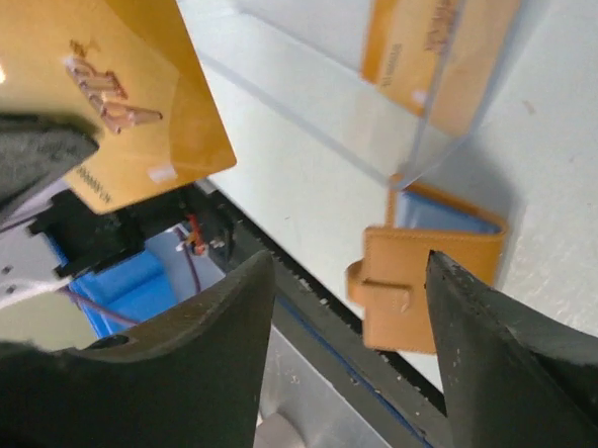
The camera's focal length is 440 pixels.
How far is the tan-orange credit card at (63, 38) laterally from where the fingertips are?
left 7.3 cm
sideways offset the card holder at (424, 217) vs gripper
right 4.5 cm
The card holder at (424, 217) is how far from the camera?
26.6 cm
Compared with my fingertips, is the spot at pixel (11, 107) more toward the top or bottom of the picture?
top
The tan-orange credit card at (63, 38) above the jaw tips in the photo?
yes
